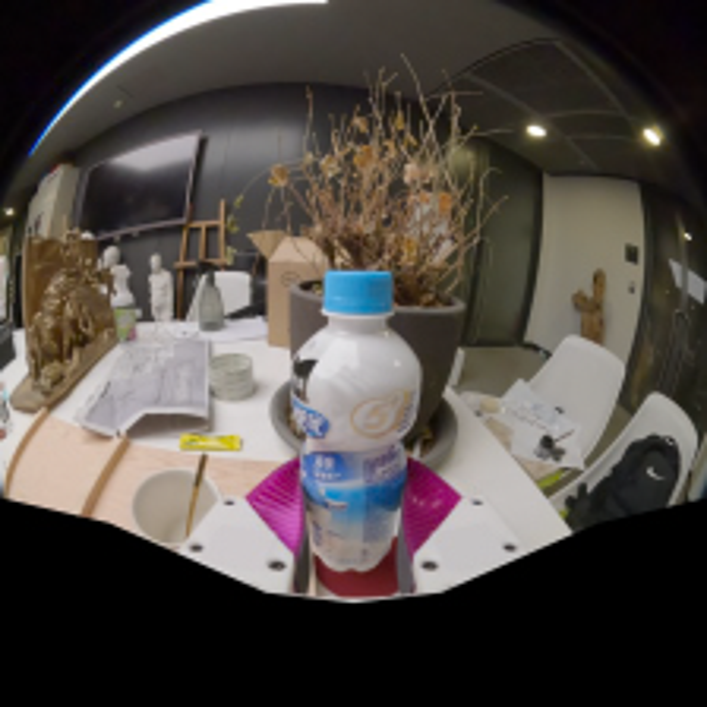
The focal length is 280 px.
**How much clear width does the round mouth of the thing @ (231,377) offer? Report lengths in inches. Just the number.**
2.7

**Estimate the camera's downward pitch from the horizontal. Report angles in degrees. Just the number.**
22

